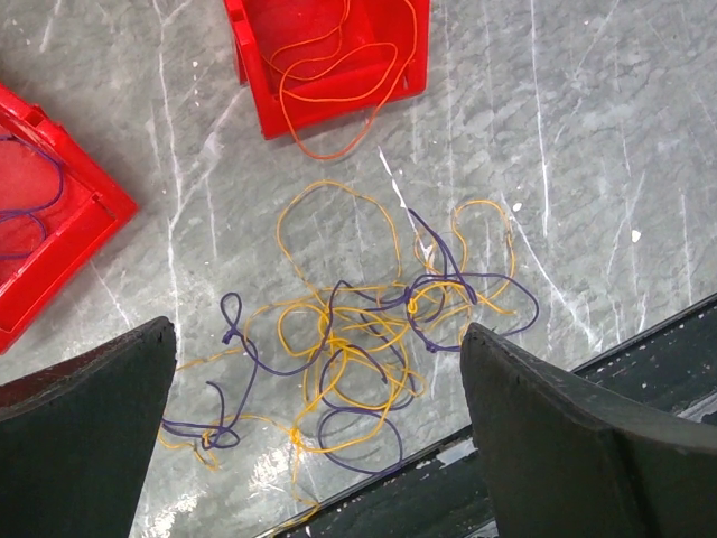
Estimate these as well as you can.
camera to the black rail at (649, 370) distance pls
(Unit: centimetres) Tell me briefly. 39.5 cm from the camera.
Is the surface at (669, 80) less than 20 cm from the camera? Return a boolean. false
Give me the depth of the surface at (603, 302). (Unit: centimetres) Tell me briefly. Roughly 39.2 cm.
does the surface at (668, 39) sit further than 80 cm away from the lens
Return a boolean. false
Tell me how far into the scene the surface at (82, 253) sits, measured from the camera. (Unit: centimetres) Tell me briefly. The camera is 28.5 cm from the surface at (82, 253).
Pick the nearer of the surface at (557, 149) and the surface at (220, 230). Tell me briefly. The surface at (220, 230).
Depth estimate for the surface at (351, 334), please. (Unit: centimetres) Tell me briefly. The surface at (351, 334) sits about 35.0 cm away.
